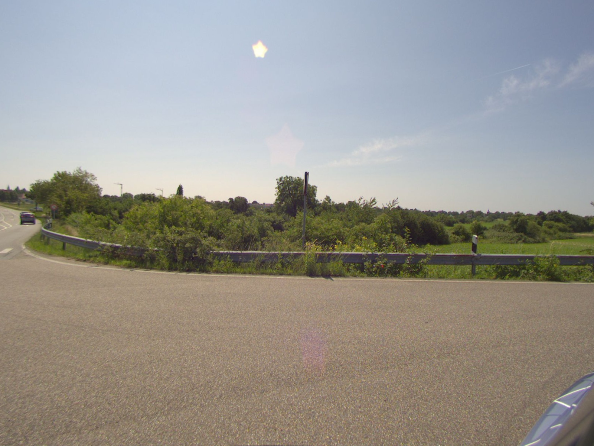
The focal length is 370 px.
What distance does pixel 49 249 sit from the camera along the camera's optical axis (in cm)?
1377

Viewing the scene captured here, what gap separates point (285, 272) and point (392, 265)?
9.64 ft

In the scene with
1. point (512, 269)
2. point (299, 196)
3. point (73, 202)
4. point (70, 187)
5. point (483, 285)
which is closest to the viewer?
point (483, 285)

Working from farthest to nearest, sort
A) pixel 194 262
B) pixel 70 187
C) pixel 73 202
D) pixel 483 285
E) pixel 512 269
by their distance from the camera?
pixel 70 187, pixel 73 202, pixel 512 269, pixel 194 262, pixel 483 285

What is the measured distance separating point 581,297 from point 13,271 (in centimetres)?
1303

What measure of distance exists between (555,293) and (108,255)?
11881mm

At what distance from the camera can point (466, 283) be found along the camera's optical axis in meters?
8.98

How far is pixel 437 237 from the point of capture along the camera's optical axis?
82.3 metres

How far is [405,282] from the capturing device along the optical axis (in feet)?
28.9

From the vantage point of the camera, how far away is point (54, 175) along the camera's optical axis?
59277mm

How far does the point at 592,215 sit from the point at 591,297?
62.9 feet

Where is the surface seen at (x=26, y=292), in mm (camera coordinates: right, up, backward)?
(-5171, -1278, -6700)

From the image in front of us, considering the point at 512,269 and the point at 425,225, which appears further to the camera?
the point at 425,225

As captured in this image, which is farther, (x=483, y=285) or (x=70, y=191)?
(x=70, y=191)

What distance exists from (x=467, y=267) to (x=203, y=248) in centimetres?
753

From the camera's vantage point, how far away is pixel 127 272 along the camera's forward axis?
9.22m

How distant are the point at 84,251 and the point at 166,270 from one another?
5802 millimetres

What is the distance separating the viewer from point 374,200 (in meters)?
64.8

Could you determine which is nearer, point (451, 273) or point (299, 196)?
point (451, 273)

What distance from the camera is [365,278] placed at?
30.1ft

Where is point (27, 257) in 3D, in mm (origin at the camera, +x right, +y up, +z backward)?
(-9323, -1163, -12124)

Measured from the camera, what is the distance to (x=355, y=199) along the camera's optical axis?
6488 centimetres

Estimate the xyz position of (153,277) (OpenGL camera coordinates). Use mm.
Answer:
(-3467, -1272, -8674)
